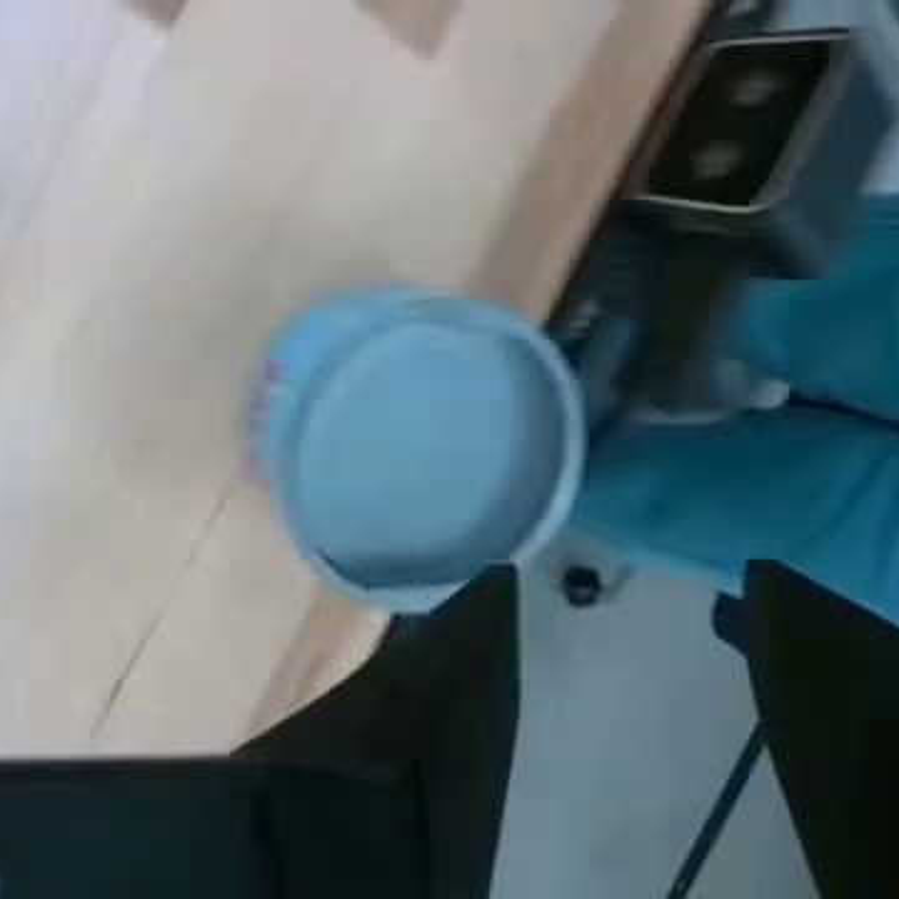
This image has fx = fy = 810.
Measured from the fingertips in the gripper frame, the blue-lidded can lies four centimetres left, zero centimetres up and five centimetres forward.
